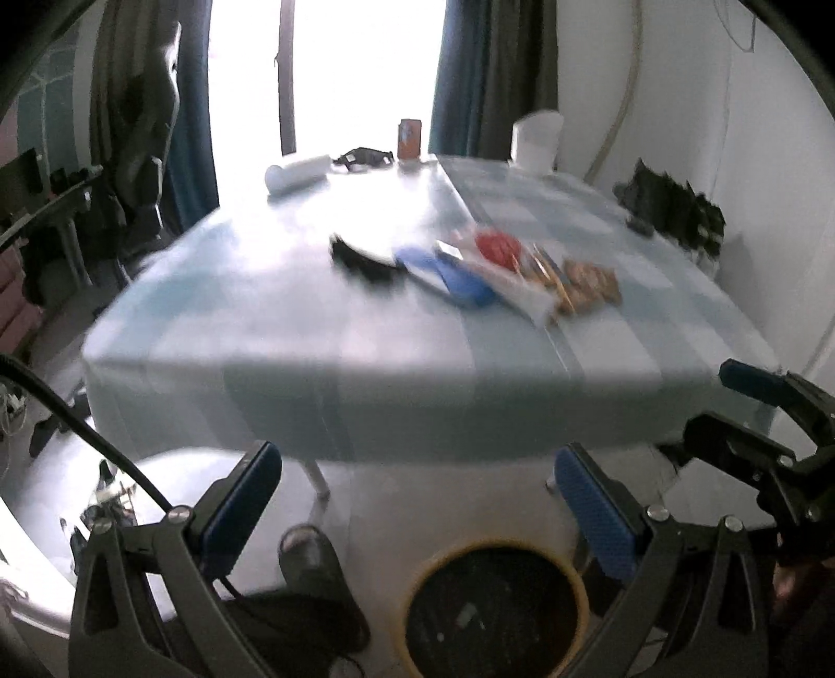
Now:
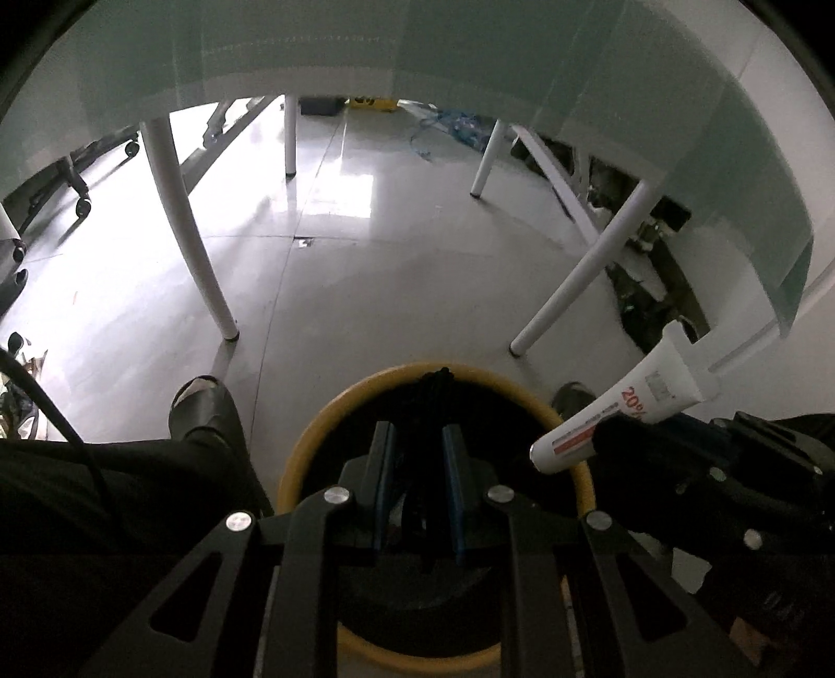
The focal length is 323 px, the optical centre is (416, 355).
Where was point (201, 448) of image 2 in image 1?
[322, 587]
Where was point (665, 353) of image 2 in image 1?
moved
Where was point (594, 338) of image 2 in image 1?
[622, 456]
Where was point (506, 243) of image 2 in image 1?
hidden
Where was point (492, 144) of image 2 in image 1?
hidden
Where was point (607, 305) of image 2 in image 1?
hidden
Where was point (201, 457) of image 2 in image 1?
[325, 594]
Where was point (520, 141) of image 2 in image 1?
hidden
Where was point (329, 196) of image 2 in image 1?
hidden
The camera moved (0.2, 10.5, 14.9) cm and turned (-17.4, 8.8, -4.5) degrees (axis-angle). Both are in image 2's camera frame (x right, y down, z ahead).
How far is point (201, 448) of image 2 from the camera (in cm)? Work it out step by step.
Same point in image 1: (322, 587)
Lens distortion: too large to triangulate
Estimated depth ≈ 26.1 cm
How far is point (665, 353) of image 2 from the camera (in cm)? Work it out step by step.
Same point in image 1: it moved, so can't triangulate
Estimated depth ≈ 7.8 cm
